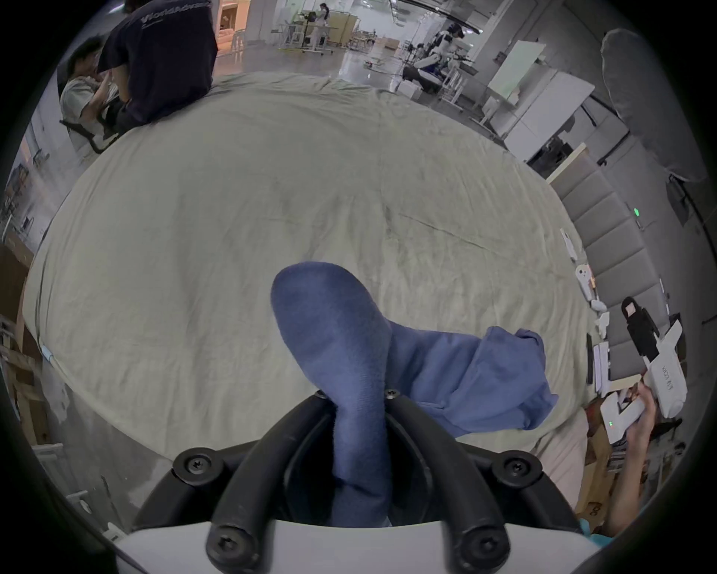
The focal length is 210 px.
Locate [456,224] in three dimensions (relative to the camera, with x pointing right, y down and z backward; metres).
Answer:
(0.184, -0.120, -0.365)

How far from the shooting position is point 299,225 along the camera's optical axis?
0.270m

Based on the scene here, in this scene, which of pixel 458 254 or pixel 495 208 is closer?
pixel 458 254

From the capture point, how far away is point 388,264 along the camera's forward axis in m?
0.285

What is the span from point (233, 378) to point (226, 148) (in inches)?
15.45

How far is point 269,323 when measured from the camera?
21.7 cm

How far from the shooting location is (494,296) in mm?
329

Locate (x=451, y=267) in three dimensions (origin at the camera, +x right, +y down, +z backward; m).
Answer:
(0.148, -0.033, -0.319)

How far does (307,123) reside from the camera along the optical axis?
0.377m

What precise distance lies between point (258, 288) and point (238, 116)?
459 millimetres

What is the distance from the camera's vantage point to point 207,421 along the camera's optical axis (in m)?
0.159

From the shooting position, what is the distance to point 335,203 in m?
0.300

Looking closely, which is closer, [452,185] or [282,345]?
[282,345]

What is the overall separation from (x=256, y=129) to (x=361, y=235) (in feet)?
1.134

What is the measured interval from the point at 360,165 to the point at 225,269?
0.958 ft

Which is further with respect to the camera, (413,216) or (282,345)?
(413,216)

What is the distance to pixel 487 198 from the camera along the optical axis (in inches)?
17.95
